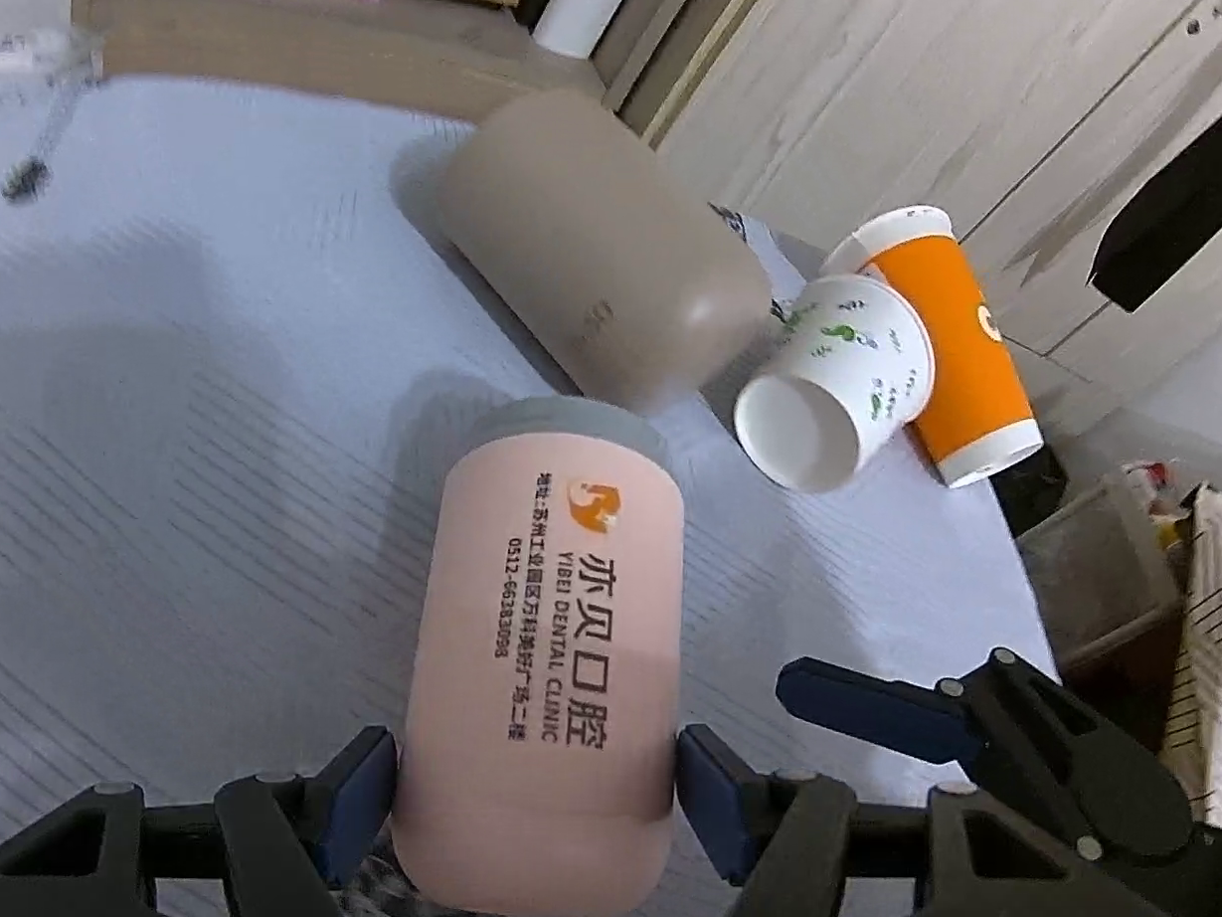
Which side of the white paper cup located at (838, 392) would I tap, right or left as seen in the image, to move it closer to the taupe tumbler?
right

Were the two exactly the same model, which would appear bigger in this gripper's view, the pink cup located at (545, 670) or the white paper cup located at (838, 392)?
the pink cup

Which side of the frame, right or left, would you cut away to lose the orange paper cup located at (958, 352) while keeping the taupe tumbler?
right

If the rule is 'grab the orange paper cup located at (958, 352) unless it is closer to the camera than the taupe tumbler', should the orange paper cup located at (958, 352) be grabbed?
yes

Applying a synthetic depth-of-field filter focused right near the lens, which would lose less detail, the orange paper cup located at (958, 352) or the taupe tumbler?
the taupe tumbler

